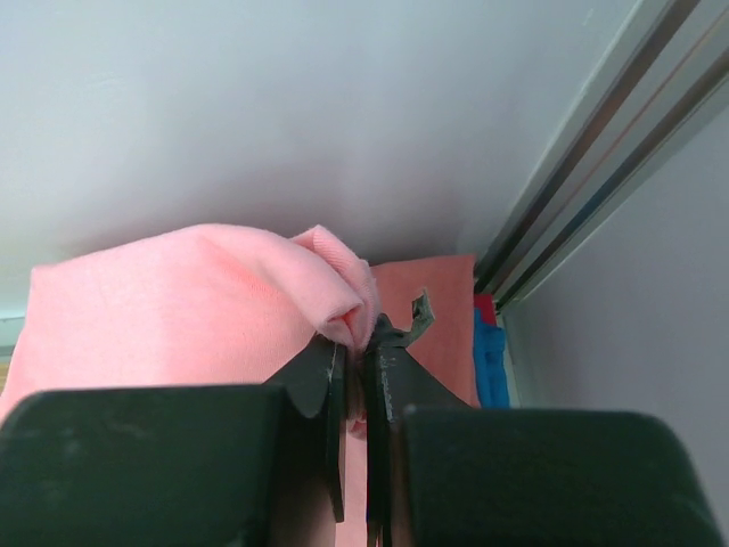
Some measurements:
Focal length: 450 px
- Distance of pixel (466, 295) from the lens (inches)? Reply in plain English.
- Along the camera's viewing axis, pixel (466, 295) is 9.2in out.
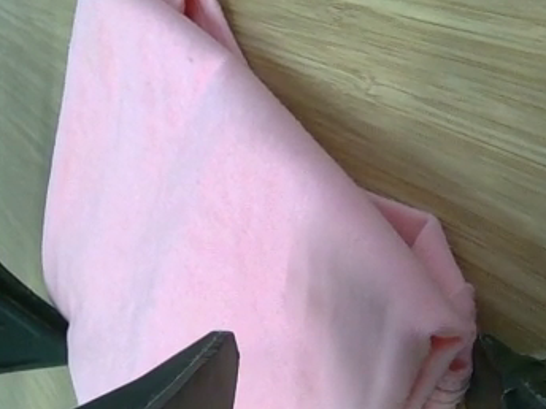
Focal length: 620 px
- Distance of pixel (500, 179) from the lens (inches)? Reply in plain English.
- Along the camera's viewing axis, pixel (500, 179) is 5.3in out.
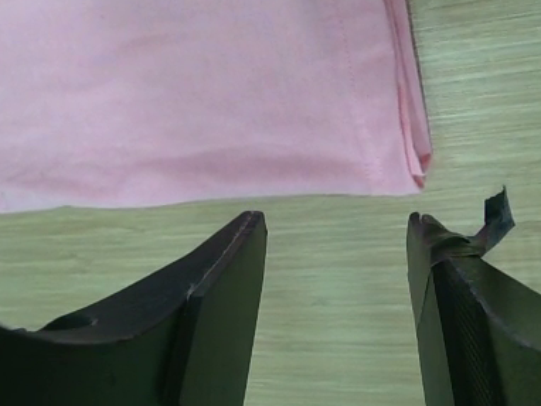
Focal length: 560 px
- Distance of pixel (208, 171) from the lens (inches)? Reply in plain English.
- Along the camera's viewing axis, pixel (208, 171) is 10.1in out.
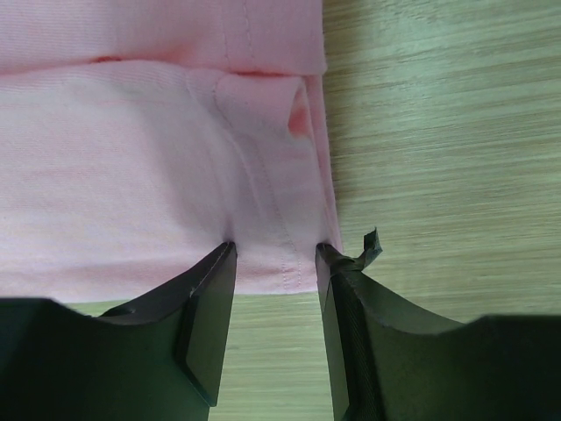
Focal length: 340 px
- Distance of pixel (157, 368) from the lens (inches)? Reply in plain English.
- Along the camera's viewing axis, pixel (157, 368) is 2.4in out.
